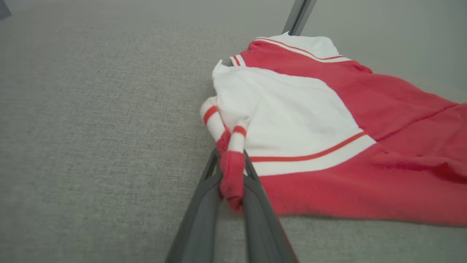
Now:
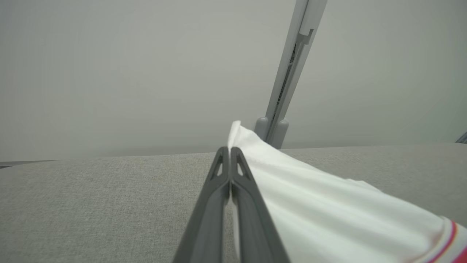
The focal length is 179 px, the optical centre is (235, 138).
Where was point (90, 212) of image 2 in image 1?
[175, 18]
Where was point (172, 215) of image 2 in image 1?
[224, 30]
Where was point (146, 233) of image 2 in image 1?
[210, 31]
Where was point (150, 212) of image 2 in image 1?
[211, 26]
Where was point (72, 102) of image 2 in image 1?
out of view
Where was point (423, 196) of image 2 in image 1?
[399, 77]
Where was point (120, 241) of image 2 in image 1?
[195, 29]
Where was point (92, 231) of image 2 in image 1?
[178, 23]
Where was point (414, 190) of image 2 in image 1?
[394, 74]
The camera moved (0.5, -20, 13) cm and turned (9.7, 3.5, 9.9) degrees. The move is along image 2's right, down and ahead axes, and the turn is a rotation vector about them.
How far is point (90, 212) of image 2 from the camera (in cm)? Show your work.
In image 1: (175, 18)
Lens distortion: too large to triangulate
Depth ≈ 17.6 cm
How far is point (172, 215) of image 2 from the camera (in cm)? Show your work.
In image 1: (224, 30)
Lens distortion: small
Without the rotation = (224, 30) rotated by (-9.7, -3.5, -9.9) degrees = (200, 71)
Shift in y = 71 - 215 = -144 px
Pixels from centre = 71 - 138 = -67 px
Depth = (focal length · move down - pixels from centre · move ahead) / shift = (179 · (-20) - (-67) · 13) / (-144) = (-3580 - (-871)) / (-144) = -2709 / (-144) = 18.8 cm
